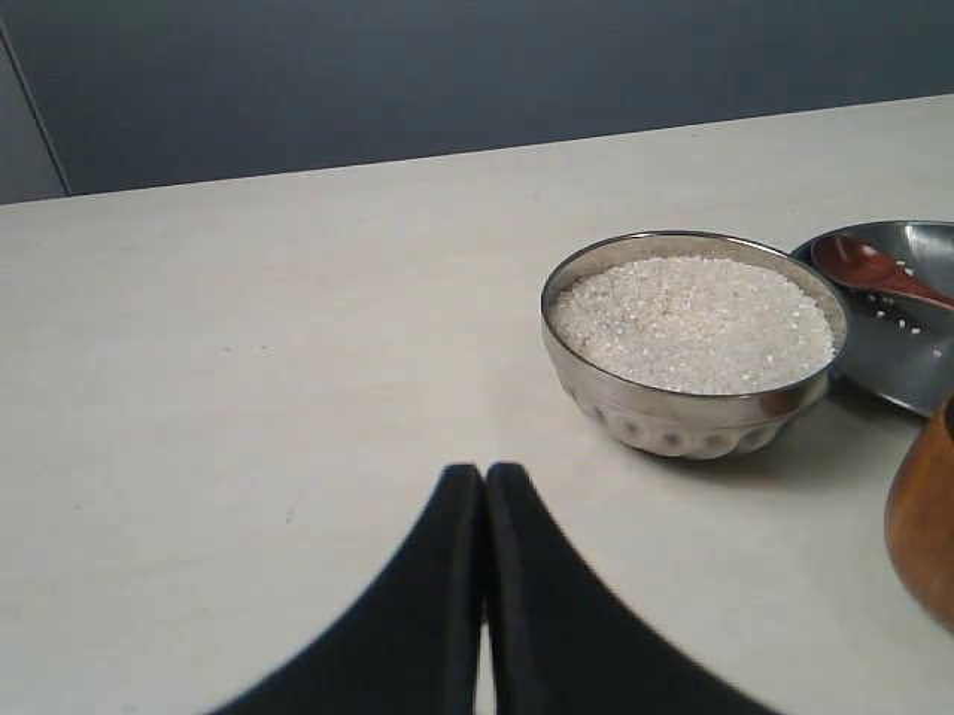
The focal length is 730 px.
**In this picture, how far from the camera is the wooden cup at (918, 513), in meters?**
0.258 m

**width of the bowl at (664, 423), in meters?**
0.125 m

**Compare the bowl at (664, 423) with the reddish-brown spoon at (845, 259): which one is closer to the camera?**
the bowl

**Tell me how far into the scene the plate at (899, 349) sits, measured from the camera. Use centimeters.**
39.9 cm

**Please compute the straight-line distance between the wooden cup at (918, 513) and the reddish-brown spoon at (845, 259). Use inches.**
9.1 in

